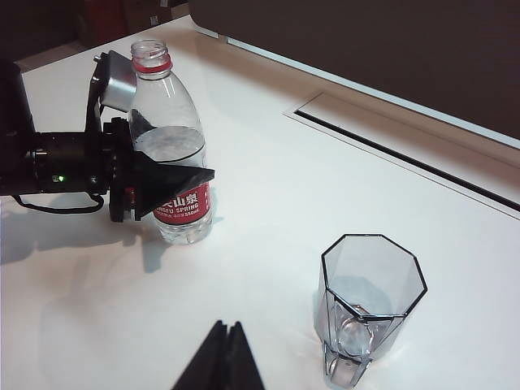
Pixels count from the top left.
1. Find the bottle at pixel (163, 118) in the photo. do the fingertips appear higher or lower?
lower
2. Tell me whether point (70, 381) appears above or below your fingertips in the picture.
below
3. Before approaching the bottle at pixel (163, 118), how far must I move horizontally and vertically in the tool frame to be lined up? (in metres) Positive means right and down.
[-0.084, 0.030]
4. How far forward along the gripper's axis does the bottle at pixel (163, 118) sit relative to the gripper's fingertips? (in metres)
0.245
